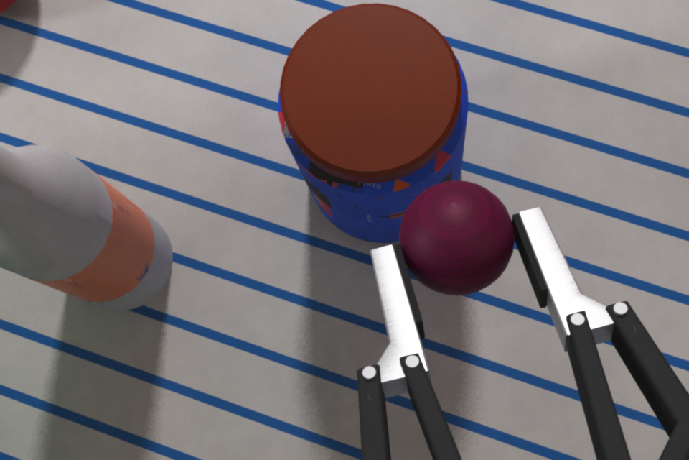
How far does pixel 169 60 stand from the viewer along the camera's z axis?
2.031 feet

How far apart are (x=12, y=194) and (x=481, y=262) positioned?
18.8cm

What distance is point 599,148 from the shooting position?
58.6 centimetres

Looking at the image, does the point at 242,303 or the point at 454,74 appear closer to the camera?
the point at 454,74

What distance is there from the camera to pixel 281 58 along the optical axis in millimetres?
613

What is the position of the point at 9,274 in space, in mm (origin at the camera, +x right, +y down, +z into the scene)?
(-198, 26, 601)

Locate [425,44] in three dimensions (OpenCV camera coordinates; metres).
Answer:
(0.036, -0.083, 0.454)

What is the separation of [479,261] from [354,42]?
0.142 meters

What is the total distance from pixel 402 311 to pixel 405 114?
0.395ft

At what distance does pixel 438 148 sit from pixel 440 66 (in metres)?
0.037

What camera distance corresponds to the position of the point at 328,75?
455mm

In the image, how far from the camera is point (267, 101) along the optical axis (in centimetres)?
60.9

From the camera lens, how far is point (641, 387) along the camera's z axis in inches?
13.44

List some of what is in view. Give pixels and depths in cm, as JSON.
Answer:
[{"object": "ball", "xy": [456, 238], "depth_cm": 35.9}]

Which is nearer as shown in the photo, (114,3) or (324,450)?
(324,450)

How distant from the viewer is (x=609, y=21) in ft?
1.970

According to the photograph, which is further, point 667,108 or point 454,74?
point 667,108

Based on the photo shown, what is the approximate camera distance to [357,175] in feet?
1.465
